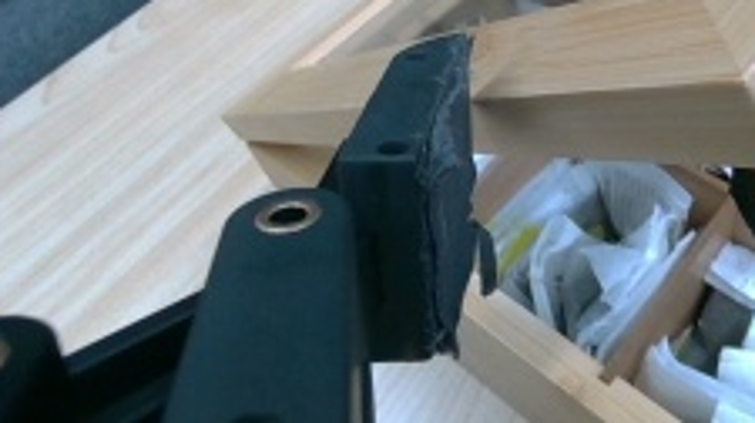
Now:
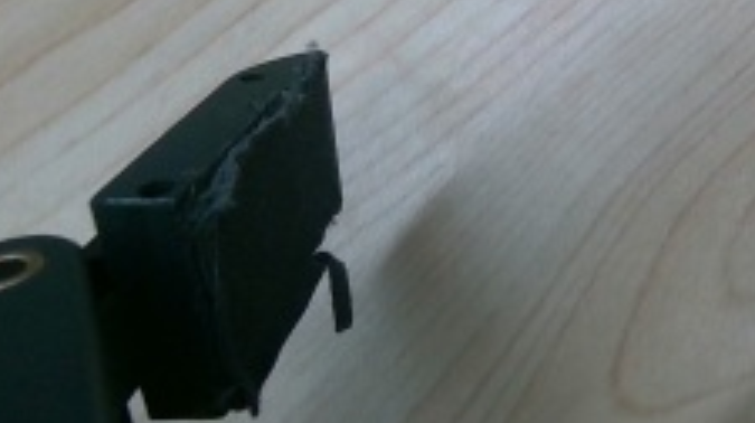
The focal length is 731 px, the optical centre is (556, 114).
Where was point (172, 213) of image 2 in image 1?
on the gripper
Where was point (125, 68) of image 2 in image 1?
out of view
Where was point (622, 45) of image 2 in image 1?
out of view
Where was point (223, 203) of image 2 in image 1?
on the gripper
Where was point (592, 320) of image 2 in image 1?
out of view
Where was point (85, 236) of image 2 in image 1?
on the gripper
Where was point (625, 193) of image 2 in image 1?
out of view
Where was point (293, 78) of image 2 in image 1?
on the gripper
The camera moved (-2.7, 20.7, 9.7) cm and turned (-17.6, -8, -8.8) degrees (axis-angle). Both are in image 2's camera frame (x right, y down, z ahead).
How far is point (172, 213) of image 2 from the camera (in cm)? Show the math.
Match in image 1: it moves with the camera, so can't triangulate
Estimated depth ≈ 5.9 cm
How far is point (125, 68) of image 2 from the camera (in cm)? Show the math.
Match in image 1: out of view, so can't triangulate
Estimated depth ≈ 12.9 cm
